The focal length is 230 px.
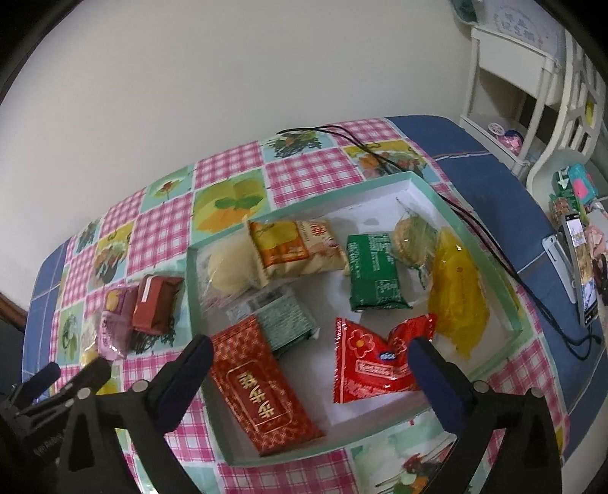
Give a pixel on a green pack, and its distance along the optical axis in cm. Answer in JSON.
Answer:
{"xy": [374, 277], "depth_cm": 19.5}

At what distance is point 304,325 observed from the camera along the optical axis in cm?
18.3

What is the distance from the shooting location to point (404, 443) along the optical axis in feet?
0.47

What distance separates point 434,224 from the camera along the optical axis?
24.3 cm

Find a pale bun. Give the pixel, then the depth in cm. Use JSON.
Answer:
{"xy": [228, 266], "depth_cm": 20.3}

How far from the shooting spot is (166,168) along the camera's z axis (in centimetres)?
36.3

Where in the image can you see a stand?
(558, 267)

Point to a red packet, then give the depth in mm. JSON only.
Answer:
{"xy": [262, 388], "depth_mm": 161}

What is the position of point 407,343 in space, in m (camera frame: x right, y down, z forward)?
(0.073, 0.055, 0.154)

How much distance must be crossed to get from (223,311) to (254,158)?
0.830ft

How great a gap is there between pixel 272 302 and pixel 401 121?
429 millimetres

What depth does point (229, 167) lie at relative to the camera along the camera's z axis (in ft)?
1.13

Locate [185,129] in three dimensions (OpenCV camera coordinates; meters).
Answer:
(-0.218, -0.246, 0.322)

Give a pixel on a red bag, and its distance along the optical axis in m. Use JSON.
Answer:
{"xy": [372, 365], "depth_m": 0.147}

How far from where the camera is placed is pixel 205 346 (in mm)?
97

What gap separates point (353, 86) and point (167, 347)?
1.655ft

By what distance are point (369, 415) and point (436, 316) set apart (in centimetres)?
9.8

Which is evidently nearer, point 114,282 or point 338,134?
point 114,282

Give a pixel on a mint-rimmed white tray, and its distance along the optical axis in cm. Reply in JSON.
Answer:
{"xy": [469, 238], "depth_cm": 20.4}

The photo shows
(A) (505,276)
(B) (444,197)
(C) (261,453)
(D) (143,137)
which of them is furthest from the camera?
(D) (143,137)

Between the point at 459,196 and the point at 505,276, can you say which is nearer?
the point at 505,276

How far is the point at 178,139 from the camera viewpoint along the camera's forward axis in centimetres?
33.0

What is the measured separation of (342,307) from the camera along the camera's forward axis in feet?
0.70
